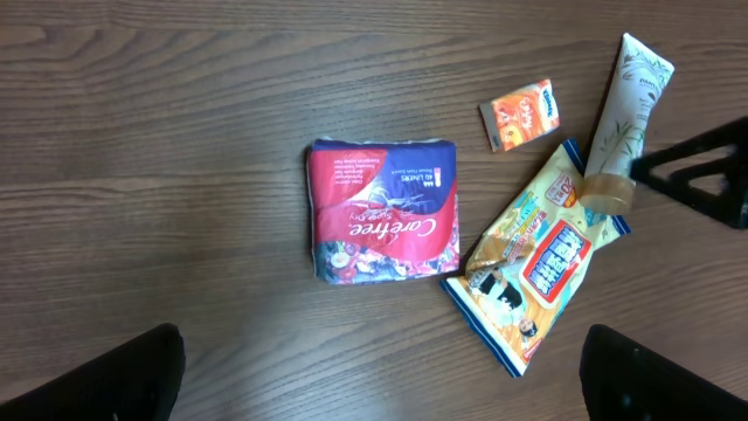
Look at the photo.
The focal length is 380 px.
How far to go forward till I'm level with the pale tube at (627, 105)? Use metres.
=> 0.343
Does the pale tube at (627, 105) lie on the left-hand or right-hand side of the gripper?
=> right
